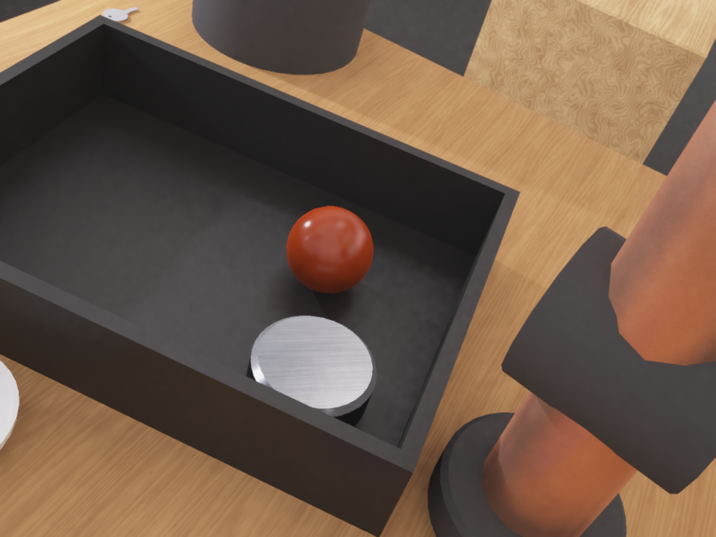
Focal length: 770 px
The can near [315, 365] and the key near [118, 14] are 524 mm apart.
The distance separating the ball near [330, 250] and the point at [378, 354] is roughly 86 mm.
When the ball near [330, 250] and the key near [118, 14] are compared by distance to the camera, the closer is the ball.
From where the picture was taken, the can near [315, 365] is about 508 mm away.
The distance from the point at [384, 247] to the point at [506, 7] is 914 mm.
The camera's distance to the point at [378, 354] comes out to 574 mm.
